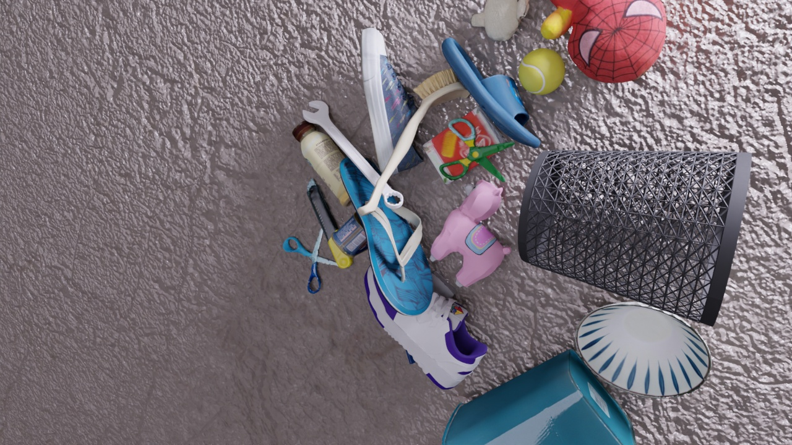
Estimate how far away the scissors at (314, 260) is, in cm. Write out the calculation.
Edge pixels: (288, 237), (319, 290)
Real size across the view ≈ 11.6 cm
Size in the image = sqrt((319 - 288)^2 + (290 - 237)^2) = 61 px
Focal length ≈ 570 px
Depth = focal length * real size / size in the image = 570 * 11.6 / 61 = 108.4 cm
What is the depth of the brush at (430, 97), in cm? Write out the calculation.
Edge pixels: (461, 84), (357, 213)
Real size across the view ≈ 25.2 cm
Size in the image = sqrt((461 - 357)^2 + (213 - 84)^2) = 166 px
Depth = focal length * real size / size in the image = 570 * 25.2 / 166 = 86.5 cm
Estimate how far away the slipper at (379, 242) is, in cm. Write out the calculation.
Edge pixels: (348, 158), (400, 312)
Real size across the view ≈ 26.0 cm
Size in the image = sqrt((400 - 348)^2 + (312 - 158)^2) = 163 px
Depth = focal length * real size / size in the image = 570 * 26.0 / 163 = 90.9 cm
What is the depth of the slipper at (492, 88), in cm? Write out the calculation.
Edge pixels: (449, 37), (536, 148)
Real size across the view ≈ 20.8 cm
Size in the image = sqrt((536 - 449)^2 + (148 - 37)^2) = 141 px
Depth = focal length * real size / size in the image = 570 * 20.8 / 141 = 84.1 cm
